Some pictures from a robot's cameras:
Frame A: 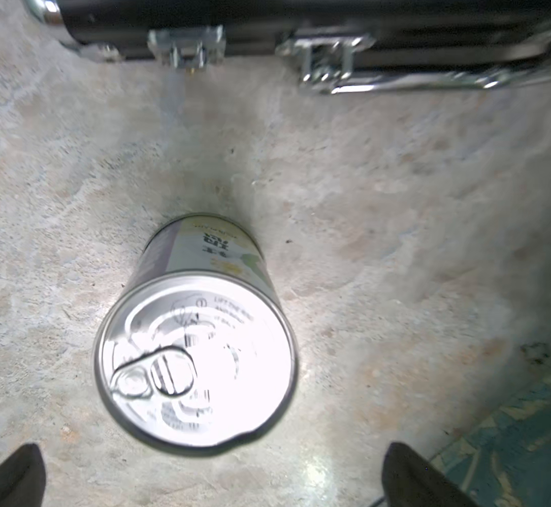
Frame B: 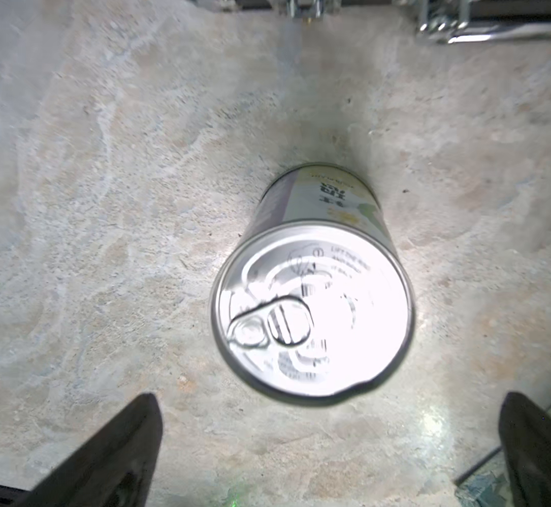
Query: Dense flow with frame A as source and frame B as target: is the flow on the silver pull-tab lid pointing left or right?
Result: Right.
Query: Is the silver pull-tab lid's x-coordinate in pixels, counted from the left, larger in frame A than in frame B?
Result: No.
